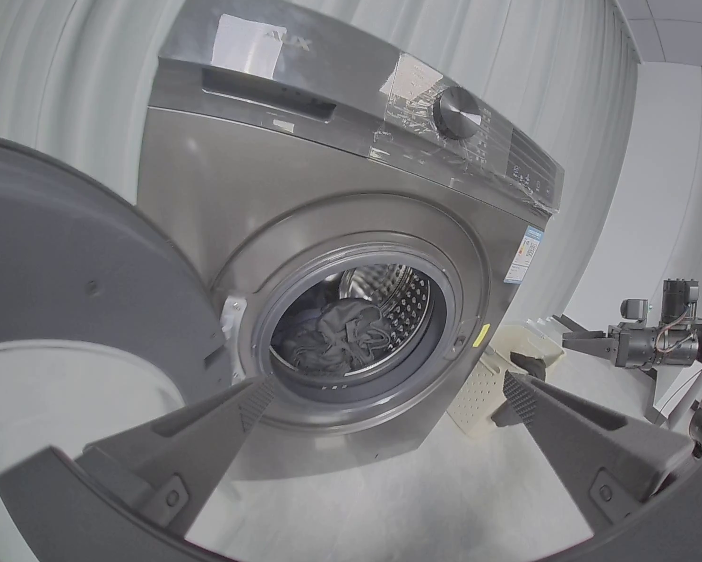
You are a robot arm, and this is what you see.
How far back from the lens is the surface at (243, 387)?
8.9 cm
Find the distance between the surface at (549, 254) and the camera.
135.4 cm
Which is nearer to the camera, would you say: the surface at (477, 137) or the surface at (531, 281)?
the surface at (477, 137)
So which is further, the surface at (207, 306) or the surface at (485, 277)?
the surface at (485, 277)
Tell me how far into the scene the surface at (204, 202) sits, measured from the camera.
20.9 cm
